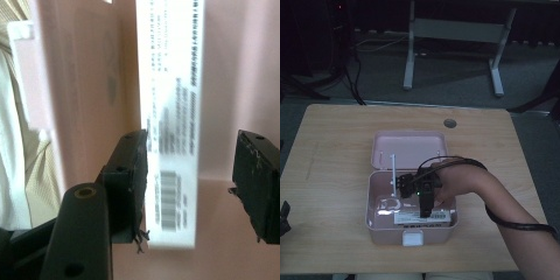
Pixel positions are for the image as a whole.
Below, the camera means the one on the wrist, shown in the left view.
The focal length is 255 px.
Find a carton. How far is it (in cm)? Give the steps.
Pixel: (171, 87)
Endpoints: (141, 124), (200, 124)
Size in the image = 200 - 141 = 59 px
True size ≈ 2.8 cm
Distance from the camera = focal length × true size / size in the image = 255 × 2.8 / 59 = 12.1 cm
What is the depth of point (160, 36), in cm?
10.7
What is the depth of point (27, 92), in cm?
9.0
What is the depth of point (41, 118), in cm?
9.2
